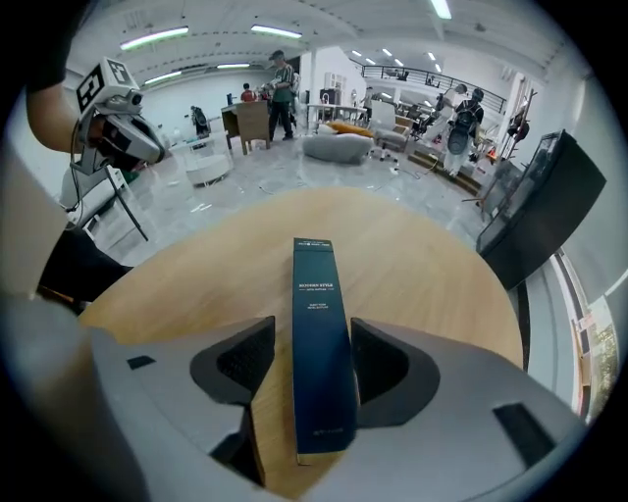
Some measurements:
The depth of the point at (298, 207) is 229 mm.
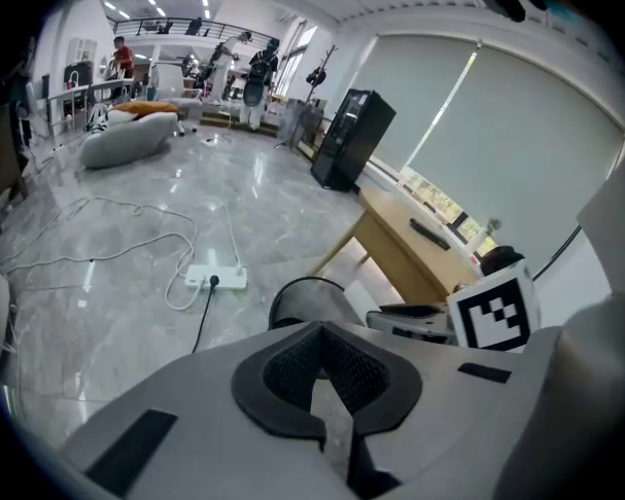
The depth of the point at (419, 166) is 1335 mm.
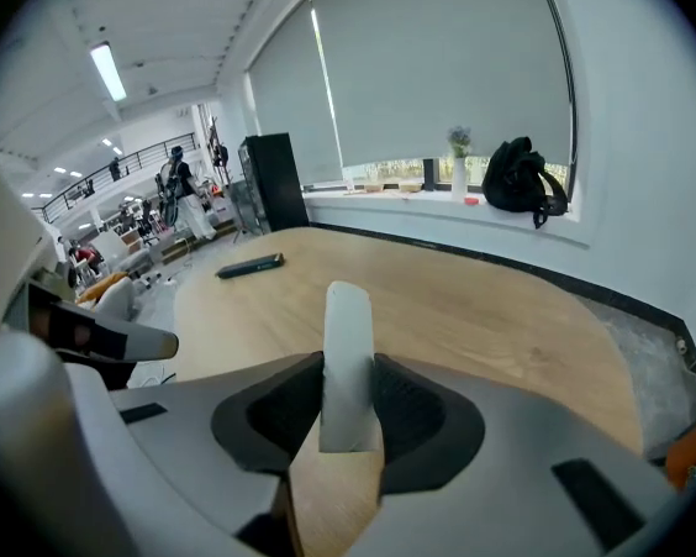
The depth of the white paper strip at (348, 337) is 106 mm.
